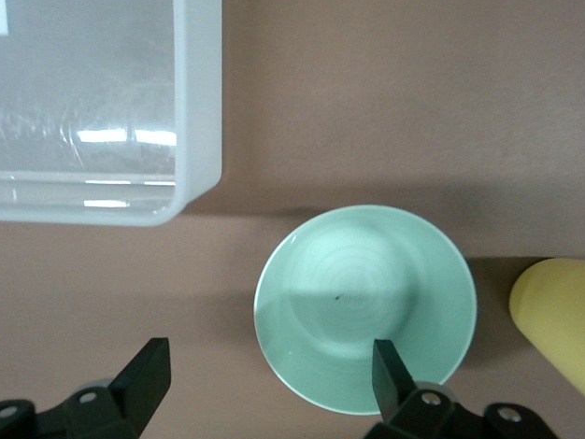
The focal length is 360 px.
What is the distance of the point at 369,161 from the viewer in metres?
0.23

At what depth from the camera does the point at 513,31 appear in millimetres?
216

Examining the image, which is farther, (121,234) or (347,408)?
(121,234)

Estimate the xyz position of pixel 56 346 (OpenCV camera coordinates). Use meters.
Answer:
(-0.166, 0.090, 0.252)

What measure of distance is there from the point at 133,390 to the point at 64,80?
202 mm

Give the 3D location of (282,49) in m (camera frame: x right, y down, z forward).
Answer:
(-0.006, -0.104, 0.222)

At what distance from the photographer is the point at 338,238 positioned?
234 millimetres

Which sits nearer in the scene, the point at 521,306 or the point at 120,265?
the point at 521,306

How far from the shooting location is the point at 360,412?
201 mm

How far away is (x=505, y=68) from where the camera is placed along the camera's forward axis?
219 mm

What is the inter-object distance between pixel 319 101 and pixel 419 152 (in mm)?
70

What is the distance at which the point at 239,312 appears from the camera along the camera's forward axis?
0.24m

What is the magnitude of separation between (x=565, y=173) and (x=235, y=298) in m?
0.23

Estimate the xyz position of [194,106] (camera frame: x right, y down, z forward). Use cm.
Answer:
(-3.9, -4.5, 14.6)

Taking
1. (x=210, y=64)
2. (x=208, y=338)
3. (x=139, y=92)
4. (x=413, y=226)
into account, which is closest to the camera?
(x=210, y=64)

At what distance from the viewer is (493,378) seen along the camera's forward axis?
0.24 metres

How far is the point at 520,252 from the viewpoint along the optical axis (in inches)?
9.17

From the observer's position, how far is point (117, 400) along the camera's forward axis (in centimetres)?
11.3

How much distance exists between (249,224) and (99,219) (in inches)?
4.41

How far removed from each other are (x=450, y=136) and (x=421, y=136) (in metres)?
0.02

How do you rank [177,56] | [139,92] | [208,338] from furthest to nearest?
[208,338] → [139,92] → [177,56]

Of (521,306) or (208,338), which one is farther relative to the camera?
(208,338)

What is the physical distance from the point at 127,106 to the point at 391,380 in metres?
0.21
